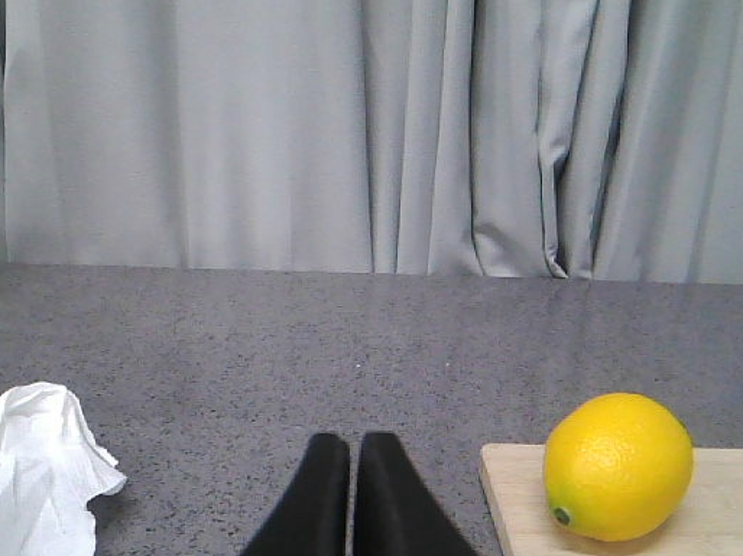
**Question:** To centre the white tissue, which direction would be counterproductive to pan, left or right?
**Answer:** right

**Question:** To keep a tool well away from the white tissue, on which side of the lemon should it wait, right or left in the image?
**Answer:** right

**Question:** If an object at the centre and the lemon were listed from right to left, would the lemon be listed after or before the centre object?
**Answer:** before

